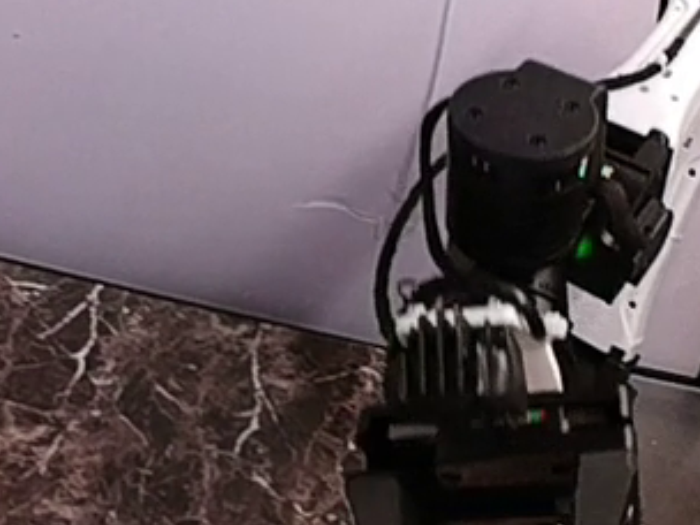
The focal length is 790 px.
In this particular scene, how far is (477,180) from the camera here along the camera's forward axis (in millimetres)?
286

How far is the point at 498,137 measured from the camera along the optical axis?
276 mm

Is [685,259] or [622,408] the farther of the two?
[685,259]

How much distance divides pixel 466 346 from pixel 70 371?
53.7 cm

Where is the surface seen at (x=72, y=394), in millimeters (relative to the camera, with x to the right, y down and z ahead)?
(-234, 112, 633)

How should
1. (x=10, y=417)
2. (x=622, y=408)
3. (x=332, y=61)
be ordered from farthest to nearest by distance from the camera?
(x=332, y=61), (x=10, y=417), (x=622, y=408)

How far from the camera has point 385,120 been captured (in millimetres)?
770

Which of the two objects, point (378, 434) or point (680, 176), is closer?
point (378, 434)

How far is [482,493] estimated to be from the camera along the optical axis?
289 millimetres

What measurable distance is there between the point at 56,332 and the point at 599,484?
1.904 ft

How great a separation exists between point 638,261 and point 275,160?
1.639ft

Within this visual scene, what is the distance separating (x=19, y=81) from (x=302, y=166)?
0.318m

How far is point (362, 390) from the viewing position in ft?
2.410

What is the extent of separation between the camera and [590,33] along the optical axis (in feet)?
2.336

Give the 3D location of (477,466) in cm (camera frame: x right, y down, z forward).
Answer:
(4.5, 7.0, 26.6)

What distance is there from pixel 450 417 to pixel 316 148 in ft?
1.797

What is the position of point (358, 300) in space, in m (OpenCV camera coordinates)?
(0.009, 0.041, 0.860)

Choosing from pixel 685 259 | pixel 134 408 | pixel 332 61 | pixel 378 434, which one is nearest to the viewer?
pixel 378 434

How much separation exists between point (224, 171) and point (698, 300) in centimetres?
54.3

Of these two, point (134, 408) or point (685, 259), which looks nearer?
point (134, 408)

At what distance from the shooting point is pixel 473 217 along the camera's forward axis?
0.984ft

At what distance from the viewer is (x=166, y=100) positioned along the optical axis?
775mm

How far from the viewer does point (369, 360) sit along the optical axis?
0.780 m
